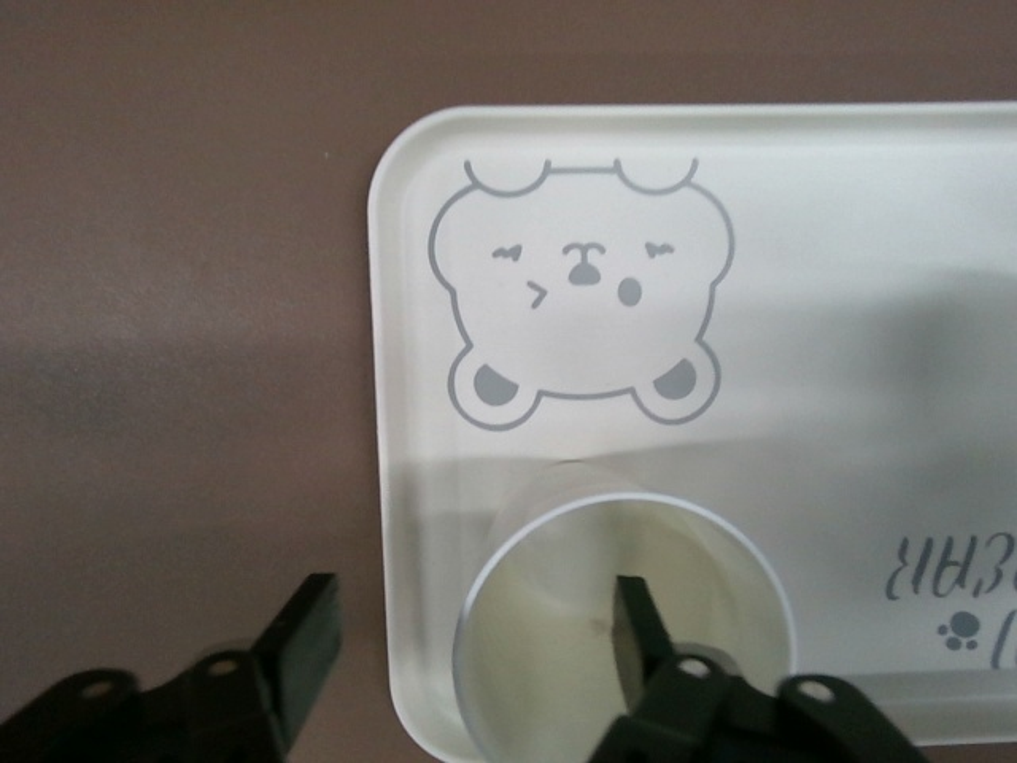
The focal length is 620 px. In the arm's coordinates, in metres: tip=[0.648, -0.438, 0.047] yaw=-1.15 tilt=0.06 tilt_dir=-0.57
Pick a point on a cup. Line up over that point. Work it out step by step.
Cup: pixel (537, 690)
Where the gripper would land: (474, 621)
Error right in the picture ~ 0.018 m
Error up in the picture ~ -0.029 m
Picture right, in the arm's axes = (cos(yaw), sin(yaw)) = (cos(-1.15), sin(-1.15)) = (0.408, -0.913)
Picture up, in the arm's axes = (-sin(yaw), cos(yaw)) = (0.913, 0.408)
Move = error right * picture right + error up * picture up = 0.018 * (0.408, -0.913) + (-0.029) * (0.913, 0.408) = (-0.019, -0.028) m
New position = tip + move = (0.648, -0.438) + (-0.019, -0.028) = (0.629, -0.466) m
Length of the move = sqrt((-0.019)**2 + (-0.028)**2) = 0.034 m
Lined up before moving (within 0.02 m)? 0.034 >= 0.02, so no
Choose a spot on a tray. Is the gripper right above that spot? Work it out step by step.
Tray: pixel (747, 309)
Where the gripper would land: (474, 621)
Error right in the picture ~ 0.095 m
Error up in the picture ~ 0.085 m
Picture right, in the arm's axes = (cos(yaw), sin(yaw)) = (cos(-1.15), sin(-1.15)) = (0.408, -0.913)
Picture up, in the arm's axes = (-sin(yaw), cos(yaw)) = (0.913, 0.408)
Move = error right * picture right + error up * picture up = 0.095 * (0.408, -0.913) + 0.085 * (0.913, 0.408) = (0.116, -0.052) m
New position = tip + move = (0.648, -0.438) + (0.116, -0.052) = (0.764, -0.490) m
Length of the move = sqrt(0.116**2 + (-0.052)**2) = 0.127 m
Lined up (within 0.02 m)? 0.127 >= 0.02, so no
